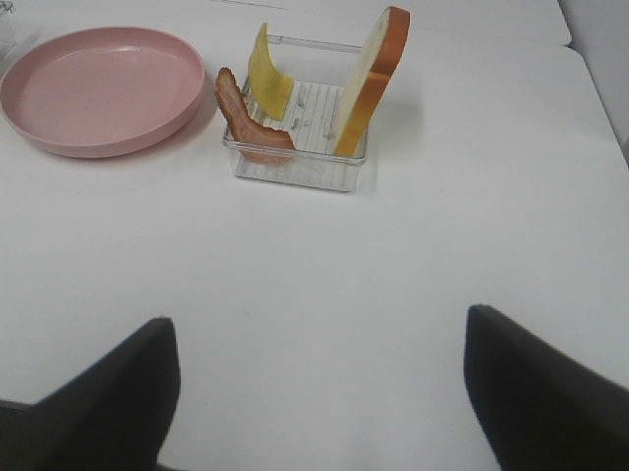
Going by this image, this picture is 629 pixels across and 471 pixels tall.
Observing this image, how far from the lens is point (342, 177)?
0.465m

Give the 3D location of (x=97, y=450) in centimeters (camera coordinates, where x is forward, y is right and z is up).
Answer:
(7.8, -3.4, -3.7)

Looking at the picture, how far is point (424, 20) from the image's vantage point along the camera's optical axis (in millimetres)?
691

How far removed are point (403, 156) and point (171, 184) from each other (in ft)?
0.772

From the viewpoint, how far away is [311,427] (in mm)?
334

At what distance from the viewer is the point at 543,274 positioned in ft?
1.400

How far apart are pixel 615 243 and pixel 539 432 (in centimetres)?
43.5

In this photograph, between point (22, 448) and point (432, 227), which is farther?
point (432, 227)

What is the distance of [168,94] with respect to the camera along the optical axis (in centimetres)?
54.5

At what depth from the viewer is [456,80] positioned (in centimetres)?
60.4

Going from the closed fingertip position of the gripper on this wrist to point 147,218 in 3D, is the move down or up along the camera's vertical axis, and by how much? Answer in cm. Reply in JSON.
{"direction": "up", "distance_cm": 3.1}

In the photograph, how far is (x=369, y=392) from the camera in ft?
1.154

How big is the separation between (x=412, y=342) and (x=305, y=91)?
324mm

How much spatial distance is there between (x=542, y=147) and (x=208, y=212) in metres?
0.358

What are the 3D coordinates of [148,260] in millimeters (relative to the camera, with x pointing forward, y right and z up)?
(412, -139, -36)

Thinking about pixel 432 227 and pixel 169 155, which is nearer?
pixel 432 227

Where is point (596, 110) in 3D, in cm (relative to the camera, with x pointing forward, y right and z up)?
(58.0, 32.9, 12.6)

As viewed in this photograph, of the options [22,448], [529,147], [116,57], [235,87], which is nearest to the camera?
[22,448]

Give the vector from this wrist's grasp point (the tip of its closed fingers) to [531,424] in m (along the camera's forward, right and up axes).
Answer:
(-0.030, 0.039, -0.006)

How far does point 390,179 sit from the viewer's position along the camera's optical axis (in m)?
0.491

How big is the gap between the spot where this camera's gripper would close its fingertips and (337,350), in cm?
26.0

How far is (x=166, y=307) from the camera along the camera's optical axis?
0.386m

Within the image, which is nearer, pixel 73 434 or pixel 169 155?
pixel 73 434

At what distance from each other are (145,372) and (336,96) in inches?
19.96

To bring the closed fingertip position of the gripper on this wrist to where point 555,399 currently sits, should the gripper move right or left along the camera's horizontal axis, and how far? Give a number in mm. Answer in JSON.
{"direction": "right", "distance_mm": 39}

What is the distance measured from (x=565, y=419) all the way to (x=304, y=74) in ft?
1.802

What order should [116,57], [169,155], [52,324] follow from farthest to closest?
[116,57], [169,155], [52,324]
